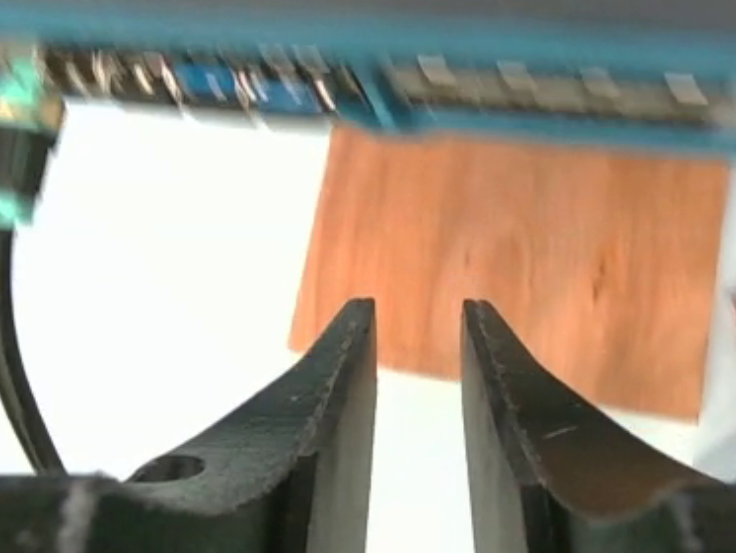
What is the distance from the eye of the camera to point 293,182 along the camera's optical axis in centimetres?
47.8

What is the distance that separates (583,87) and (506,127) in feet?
0.061

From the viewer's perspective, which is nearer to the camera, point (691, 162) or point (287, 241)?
point (691, 162)

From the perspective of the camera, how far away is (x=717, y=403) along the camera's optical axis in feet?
1.246

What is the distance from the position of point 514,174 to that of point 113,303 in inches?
9.96

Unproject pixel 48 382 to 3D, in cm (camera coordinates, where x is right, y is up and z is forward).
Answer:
(-19.1, -6.3, 47.3)

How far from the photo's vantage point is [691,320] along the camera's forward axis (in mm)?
391

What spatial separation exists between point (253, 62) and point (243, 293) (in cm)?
33.0

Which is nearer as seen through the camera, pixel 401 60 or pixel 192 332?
pixel 401 60

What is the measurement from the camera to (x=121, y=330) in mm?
473

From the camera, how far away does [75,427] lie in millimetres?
459

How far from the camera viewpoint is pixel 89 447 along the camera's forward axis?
45.4cm

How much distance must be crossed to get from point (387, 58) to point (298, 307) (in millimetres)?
322

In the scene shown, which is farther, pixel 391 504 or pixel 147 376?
pixel 147 376

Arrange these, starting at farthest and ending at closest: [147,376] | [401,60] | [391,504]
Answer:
[147,376] → [391,504] → [401,60]

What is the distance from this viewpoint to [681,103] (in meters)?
0.125

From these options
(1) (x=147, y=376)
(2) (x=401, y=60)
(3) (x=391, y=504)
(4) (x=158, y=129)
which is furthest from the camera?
(4) (x=158, y=129)

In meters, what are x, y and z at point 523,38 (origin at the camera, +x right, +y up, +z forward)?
(0.025, 0.038, 0.124)

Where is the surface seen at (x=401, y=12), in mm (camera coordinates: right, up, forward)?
(6, 44, 130)

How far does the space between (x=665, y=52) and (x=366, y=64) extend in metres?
0.050

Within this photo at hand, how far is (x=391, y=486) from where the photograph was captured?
0.407 meters

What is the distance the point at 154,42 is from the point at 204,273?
1.105ft

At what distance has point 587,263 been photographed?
41.2 cm
